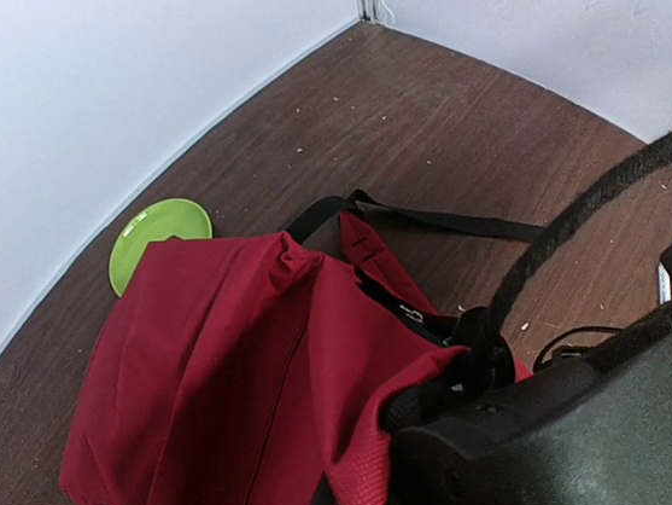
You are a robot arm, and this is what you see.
<question>farther from camera: the spot at (483, 64) or the spot at (670, 36)?
A: the spot at (483, 64) B: the spot at (670, 36)</question>
<answer>A</answer>
<question>Depth to the spot at (442, 192), please.
A: 670 mm B: 328 mm C: 958 mm D: 469 mm</question>
<answer>D</answer>
<question>Of the spot at (151, 160) and the spot at (374, 481), which sits deeper in the scene?
A: the spot at (151, 160) B: the spot at (374, 481)</question>
<answer>A</answer>
<question>what is distance of the spot at (293, 166) to the camera
A: 367 mm B: 526 mm C: 755 mm</question>
<answer>B</answer>
